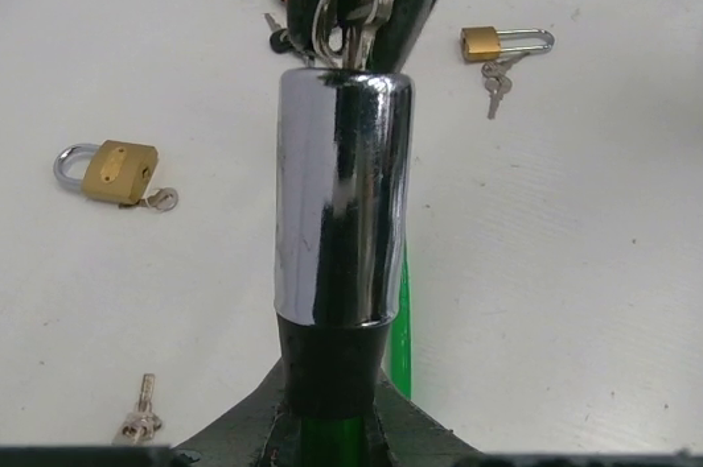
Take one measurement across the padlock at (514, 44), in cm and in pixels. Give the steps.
Physical size ≈ 7.6 cm
Edges: (461, 44), (553, 44)
Size in pixels = 553 - 461 = 92 px
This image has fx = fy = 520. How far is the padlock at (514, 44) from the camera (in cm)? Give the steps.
Depth = focal length × physical size / size in pixels = 520 × 7.6 / 92 = 43.0 cm
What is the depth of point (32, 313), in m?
0.341
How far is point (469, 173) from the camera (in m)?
0.368
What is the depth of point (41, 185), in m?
0.387
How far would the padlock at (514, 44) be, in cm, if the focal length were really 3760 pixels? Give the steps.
Depth = focal length × physical size / size in pixels = 3760 × 7.6 / 92 = 310.6 cm
